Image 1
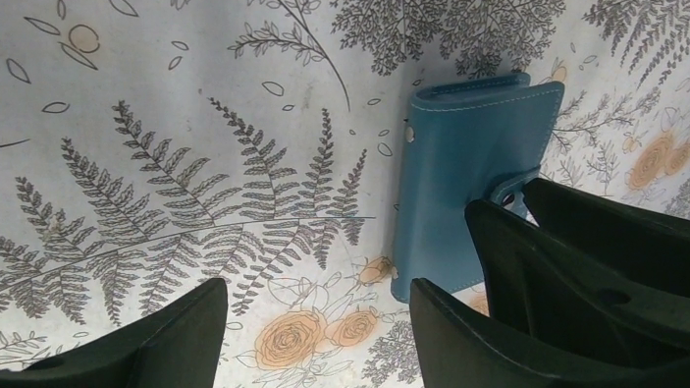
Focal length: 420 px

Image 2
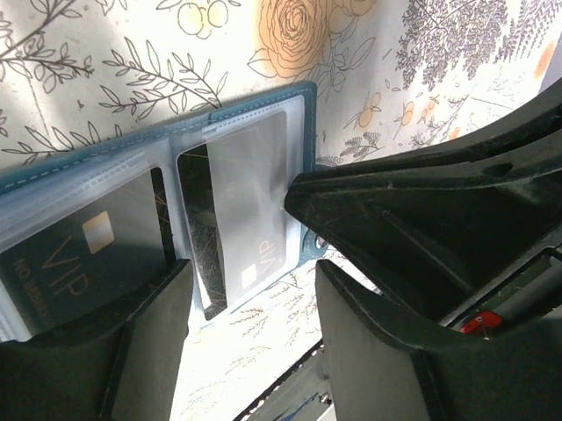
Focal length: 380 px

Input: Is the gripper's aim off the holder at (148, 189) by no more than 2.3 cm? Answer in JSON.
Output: {"result": false}
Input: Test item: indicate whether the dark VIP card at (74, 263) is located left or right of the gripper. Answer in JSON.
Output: {"result": "left"}
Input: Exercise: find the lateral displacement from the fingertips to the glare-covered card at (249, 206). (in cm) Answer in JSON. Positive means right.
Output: {"right_cm": -0.2}
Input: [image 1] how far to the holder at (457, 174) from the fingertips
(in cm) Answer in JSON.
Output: {"result_cm": 8.0}
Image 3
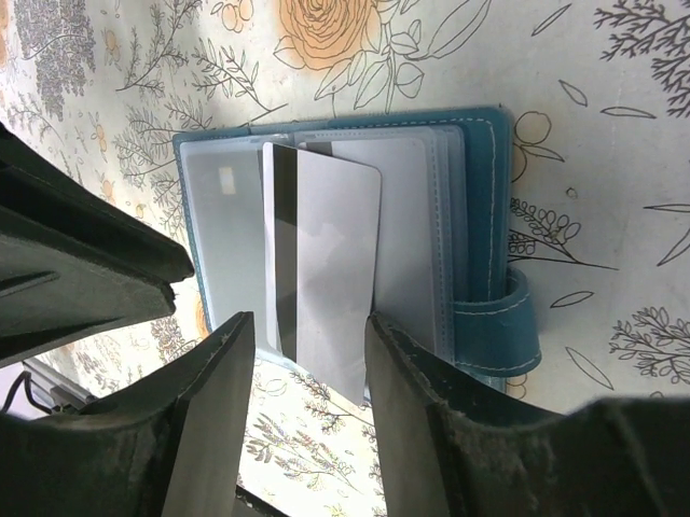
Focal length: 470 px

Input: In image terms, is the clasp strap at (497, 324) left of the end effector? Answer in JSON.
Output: {"result": false}
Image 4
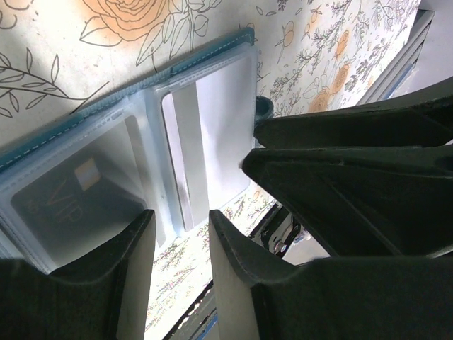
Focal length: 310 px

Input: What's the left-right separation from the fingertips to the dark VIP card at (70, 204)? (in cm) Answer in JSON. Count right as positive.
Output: {"right_cm": -4.0}
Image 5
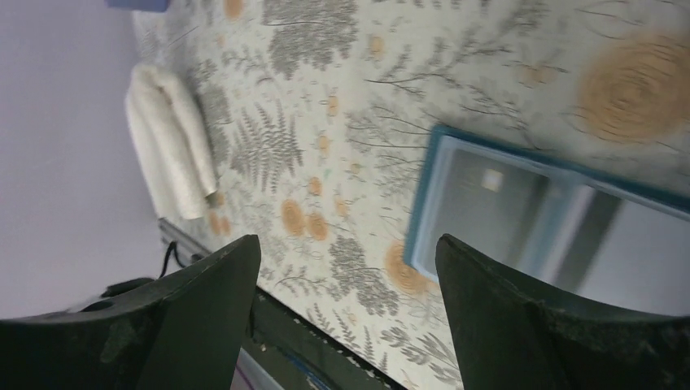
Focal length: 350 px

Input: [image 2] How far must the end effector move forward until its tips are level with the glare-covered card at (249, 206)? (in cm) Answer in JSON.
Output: {"result_cm": 2.8}
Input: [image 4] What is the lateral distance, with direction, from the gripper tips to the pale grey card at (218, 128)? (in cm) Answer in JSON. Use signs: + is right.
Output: {"right_cm": 1.8}
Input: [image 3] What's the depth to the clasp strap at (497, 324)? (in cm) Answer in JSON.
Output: {"result_cm": 11.7}
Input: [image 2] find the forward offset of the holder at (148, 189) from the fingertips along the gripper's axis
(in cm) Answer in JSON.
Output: {"result_cm": 0.7}
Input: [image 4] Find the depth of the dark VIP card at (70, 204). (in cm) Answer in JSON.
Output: {"result_cm": 11.0}
